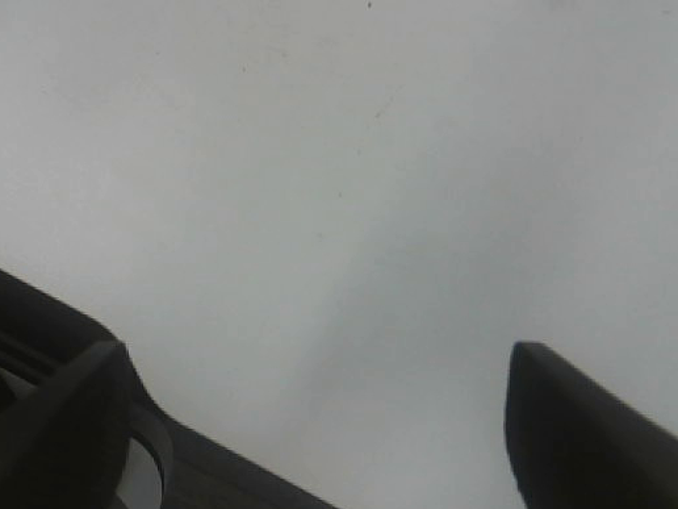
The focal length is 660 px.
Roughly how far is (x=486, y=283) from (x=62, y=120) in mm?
239

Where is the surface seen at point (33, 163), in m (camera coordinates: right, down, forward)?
(-0.156, -0.046, 0.330)

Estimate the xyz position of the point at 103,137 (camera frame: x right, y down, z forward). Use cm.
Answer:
(-12.2, -6.1, 33.5)

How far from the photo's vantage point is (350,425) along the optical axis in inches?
13.71

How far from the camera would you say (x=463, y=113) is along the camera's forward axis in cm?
36.0

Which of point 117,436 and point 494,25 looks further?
point 494,25

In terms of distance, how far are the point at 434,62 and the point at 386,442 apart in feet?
0.67

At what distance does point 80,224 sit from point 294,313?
0.12 metres

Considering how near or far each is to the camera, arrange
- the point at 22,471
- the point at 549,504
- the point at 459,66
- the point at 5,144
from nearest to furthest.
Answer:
the point at 22,471 < the point at 549,504 < the point at 5,144 < the point at 459,66

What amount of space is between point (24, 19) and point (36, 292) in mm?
140

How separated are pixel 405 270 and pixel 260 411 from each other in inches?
4.14

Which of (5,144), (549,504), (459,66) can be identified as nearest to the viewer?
(549,504)

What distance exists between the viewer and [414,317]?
0.35m

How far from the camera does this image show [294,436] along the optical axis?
1.132ft

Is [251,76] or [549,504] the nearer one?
[549,504]

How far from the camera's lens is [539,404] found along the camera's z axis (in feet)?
0.36

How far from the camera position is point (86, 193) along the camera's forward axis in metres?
0.33

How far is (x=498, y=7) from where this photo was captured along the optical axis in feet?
1.19

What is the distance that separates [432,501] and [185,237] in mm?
188

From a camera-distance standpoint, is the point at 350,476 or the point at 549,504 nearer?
the point at 549,504

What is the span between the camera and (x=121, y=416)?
11.3cm

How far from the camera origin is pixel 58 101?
0.33 metres

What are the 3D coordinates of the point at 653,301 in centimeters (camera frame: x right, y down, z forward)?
(17.4, 2.6, 37.3)
